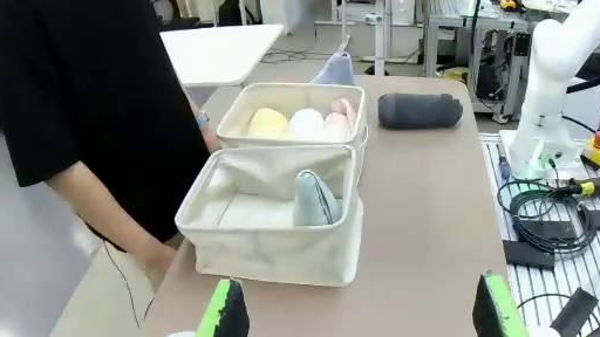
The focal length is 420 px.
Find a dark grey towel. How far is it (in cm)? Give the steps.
Location: (400, 110)
Opposite edges: (379, 111), (462, 111)
Size in pixels = 462 - 379 = 83 px
Actual size: about 20.8 cm
Depth = focal length * actual size / size in pixels = 420 * 20.8 / 83 = 105.3 cm
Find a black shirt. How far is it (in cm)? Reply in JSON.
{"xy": [84, 87], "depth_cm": 60.5}
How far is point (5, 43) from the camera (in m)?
0.469
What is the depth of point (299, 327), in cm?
62.1
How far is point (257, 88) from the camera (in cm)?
96.2
